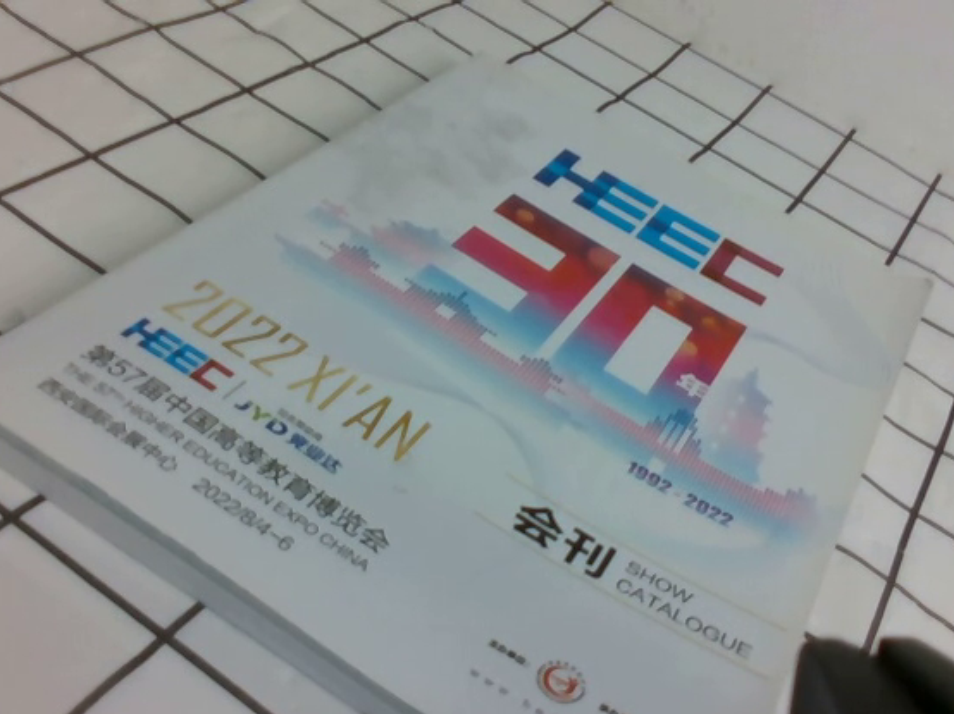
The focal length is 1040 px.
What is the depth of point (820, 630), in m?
0.299
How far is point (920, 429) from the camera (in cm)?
37.7
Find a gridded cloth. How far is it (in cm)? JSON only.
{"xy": [80, 128], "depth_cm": 34.8}
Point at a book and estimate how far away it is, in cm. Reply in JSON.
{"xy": [493, 412], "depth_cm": 29.9}
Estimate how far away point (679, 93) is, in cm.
49.5
